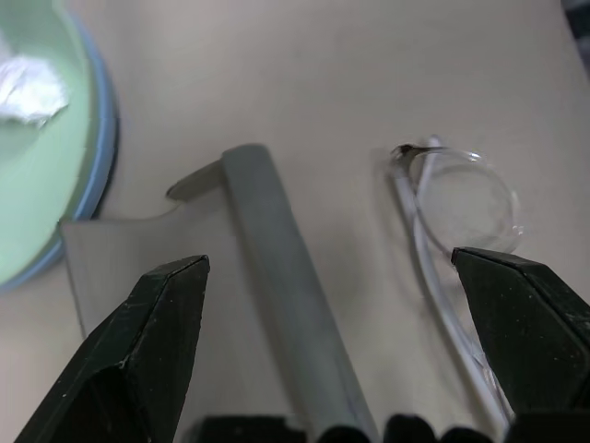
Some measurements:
the spot at (109, 152) or the spot at (438, 248) in front	the spot at (438, 248)
distance camera to the spot at (92, 69)	18.8 centimetres
the spot at (584, 271) range from camera	12.9 centimetres
distance camera to the spot at (501, 257)	8.5 centimetres
